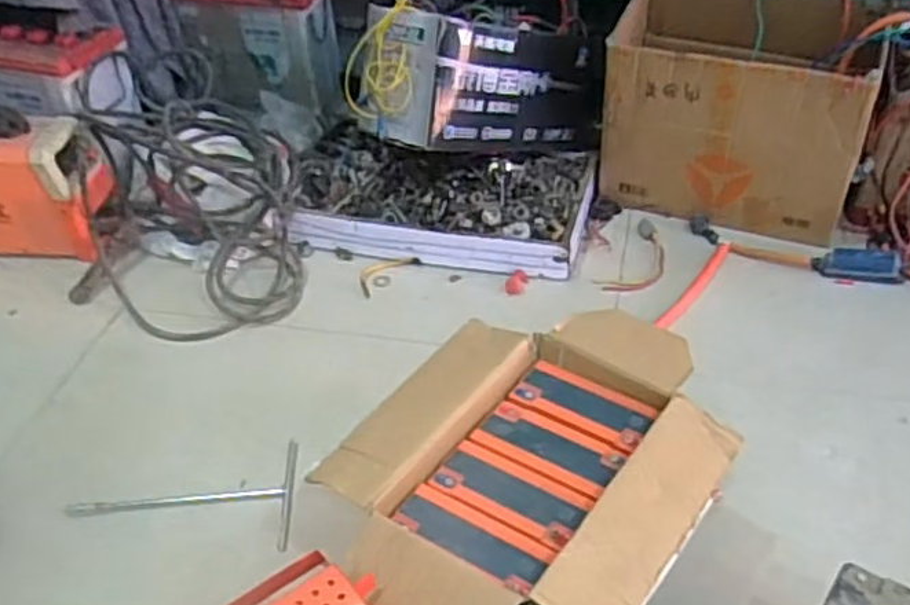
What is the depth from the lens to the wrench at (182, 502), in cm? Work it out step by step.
Edge pixels: (67, 506), (289, 543)
Real span across the line of sight ≈ 29.5 cm
Span in the image = √((289 - 67)² + (543 - 506)²) = 225 px
Focal length ≈ 840 px
Distance from the camera = focal length · real span / span in the image = 840 · 29.5 / 225 = 110.1 cm
